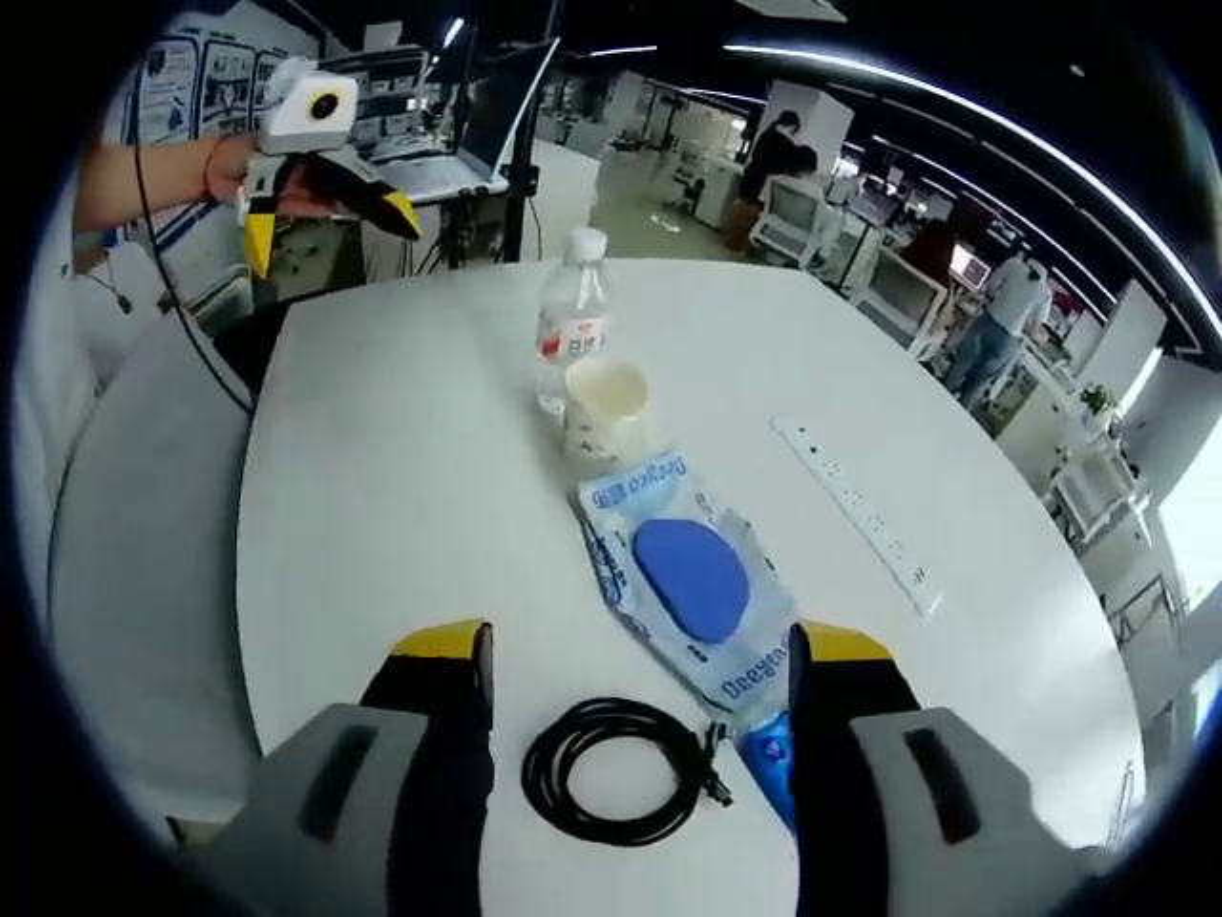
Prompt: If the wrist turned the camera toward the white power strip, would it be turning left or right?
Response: right

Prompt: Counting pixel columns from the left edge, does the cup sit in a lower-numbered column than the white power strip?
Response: yes

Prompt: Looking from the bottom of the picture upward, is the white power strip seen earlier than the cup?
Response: yes

